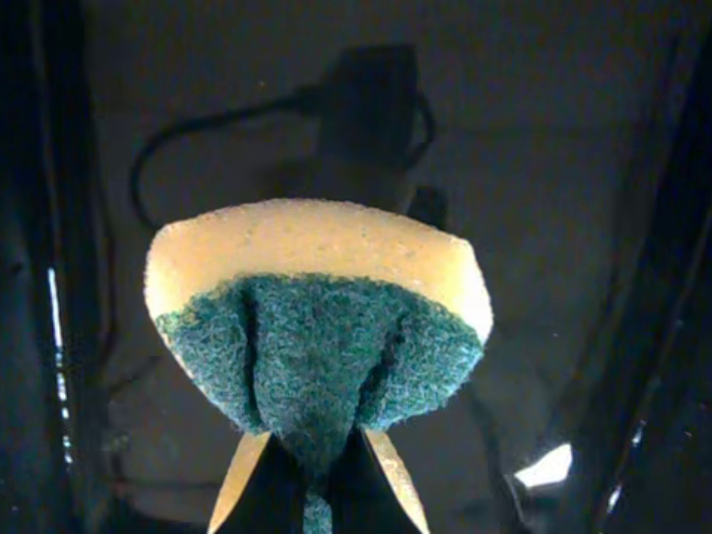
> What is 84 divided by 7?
12
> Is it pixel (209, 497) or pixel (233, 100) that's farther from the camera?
pixel (209, 497)
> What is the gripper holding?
A yellow and green scrubbing sponge
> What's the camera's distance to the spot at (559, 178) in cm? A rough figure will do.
roughly 13cm
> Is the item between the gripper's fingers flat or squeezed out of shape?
It is squeezed and folded out of shape.
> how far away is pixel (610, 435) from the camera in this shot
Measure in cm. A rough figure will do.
roughly 15cm
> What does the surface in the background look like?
It is a dark, shiny surface with some bright reflections.
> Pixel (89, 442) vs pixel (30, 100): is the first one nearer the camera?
no
